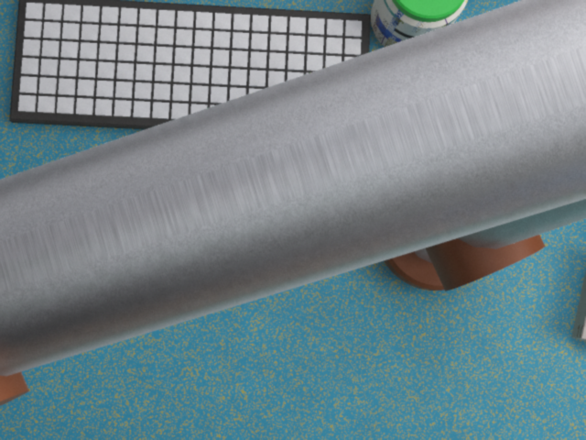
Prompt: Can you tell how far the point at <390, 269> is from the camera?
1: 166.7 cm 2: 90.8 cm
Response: 2

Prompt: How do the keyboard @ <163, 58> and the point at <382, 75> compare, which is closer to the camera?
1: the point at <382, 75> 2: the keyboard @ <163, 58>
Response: 1

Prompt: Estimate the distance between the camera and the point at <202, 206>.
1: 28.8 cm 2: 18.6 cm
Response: 1

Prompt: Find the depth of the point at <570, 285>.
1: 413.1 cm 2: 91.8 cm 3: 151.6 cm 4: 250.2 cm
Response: 2

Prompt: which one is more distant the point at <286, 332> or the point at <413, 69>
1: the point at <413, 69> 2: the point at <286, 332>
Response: 2

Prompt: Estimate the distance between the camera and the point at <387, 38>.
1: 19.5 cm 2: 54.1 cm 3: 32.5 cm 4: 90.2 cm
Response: 4

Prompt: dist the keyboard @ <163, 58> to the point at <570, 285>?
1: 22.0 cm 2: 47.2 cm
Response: 2

